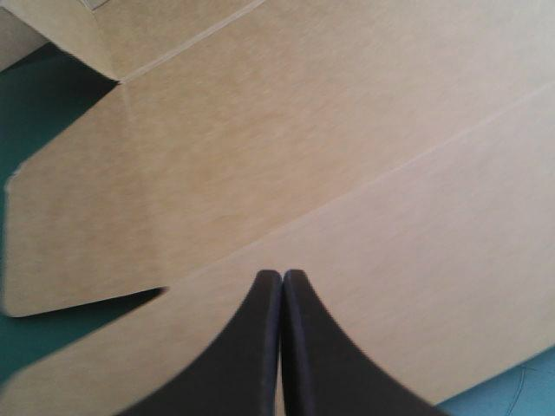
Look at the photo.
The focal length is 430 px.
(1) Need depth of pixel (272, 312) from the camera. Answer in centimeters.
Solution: 9.4 centimeters.
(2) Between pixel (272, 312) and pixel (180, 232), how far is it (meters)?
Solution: 0.188 meters.
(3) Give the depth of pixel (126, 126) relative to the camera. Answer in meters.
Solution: 0.329 meters.
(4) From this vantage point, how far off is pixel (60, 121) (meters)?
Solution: 0.344 meters.
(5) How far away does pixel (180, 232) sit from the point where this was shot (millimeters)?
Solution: 272 millimeters.
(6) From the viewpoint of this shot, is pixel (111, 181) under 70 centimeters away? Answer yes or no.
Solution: Yes.
